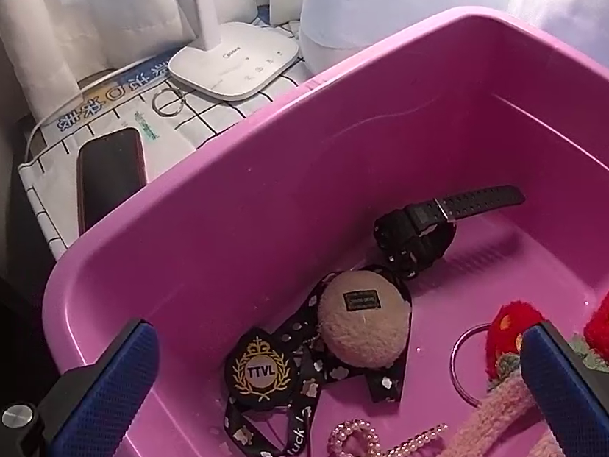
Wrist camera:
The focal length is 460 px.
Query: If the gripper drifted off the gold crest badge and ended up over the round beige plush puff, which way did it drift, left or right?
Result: right
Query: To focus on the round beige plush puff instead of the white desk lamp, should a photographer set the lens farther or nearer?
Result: nearer
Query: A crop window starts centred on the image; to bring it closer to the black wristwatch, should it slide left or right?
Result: right
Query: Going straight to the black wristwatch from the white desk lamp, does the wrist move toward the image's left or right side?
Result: right
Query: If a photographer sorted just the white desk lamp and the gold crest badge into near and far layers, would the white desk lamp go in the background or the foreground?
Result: the background
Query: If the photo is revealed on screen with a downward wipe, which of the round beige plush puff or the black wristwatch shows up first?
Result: the black wristwatch
